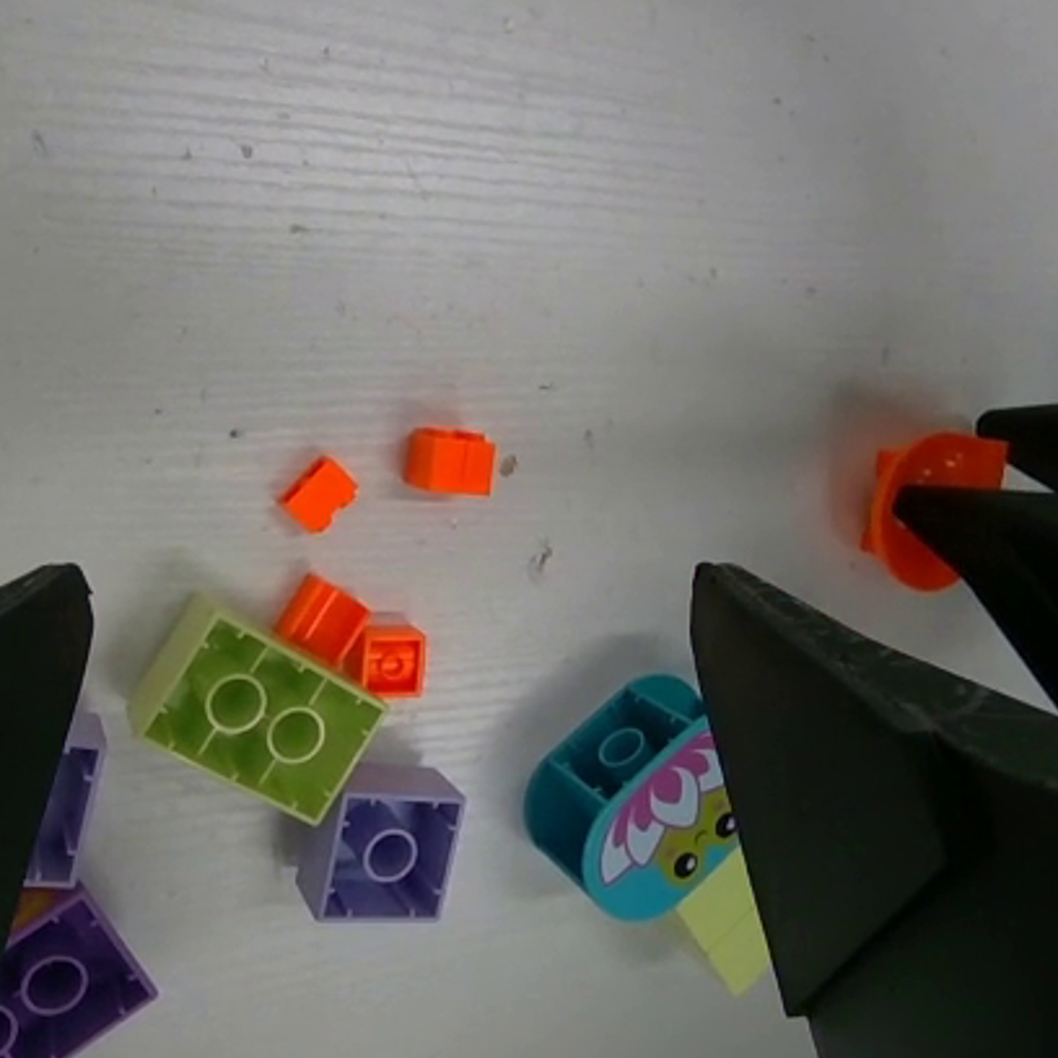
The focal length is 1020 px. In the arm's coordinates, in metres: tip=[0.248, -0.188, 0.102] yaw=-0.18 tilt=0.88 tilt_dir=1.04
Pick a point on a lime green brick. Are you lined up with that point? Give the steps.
Lime green brick: at (234, 701)
Spot straight below the gripper: (244, 515)
Error right in the image ~ -0.006 m
Error up in the image ~ -0.039 m
Image right, in the arm's axes = (cos(yaw), sin(yaw)) = (cos(-0.18), sin(-0.18)) = (0.984, -0.179)
Image up, in the arm's axes = (-sin(yaw), cos(yaw)) = (0.179, 0.984)
Move = error right * image right + error up * image up = -0.006 * (0.984, -0.179) + (-0.039) * (0.179, 0.984) = (-0.013, -0.037) m
Goal = tip + move = (0.248, -0.188) + (-0.013, -0.037) = (0.235, -0.225) m
Distance to move = sqrt((-0.013)**2 + (-0.037)**2) = 0.039 m
Lined up (within 0.02 m)? 0.039 >= 0.02, so no
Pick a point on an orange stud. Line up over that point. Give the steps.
Orange stud: at (452, 462)
Spot straight below the gripper: (244, 515)
Error right in the image ~ 0.047 m
Error up in the image ~ 0.012 m
Image right, in the arm's axes = (cos(yaw), sin(yaw)) = (cos(-0.18), sin(-0.18)) = (0.984, -0.179)
Image up, in the arm's axes = (-sin(yaw), cos(yaw)) = (0.179, 0.984)
Move = error right * image right + error up * image up = 0.047 * (0.984, -0.179) + 0.012 * (0.179, 0.984) = (0.048, 0.003) m
Goal = tip + move = (0.248, -0.188) + (0.048, 0.003) = (0.296, -0.185) m
Distance to move = sqrt(0.048**2 + 0.003**2) = 0.048 m
Lined up before the move (within 0.02 m)? 0.048 >= 0.02, so no
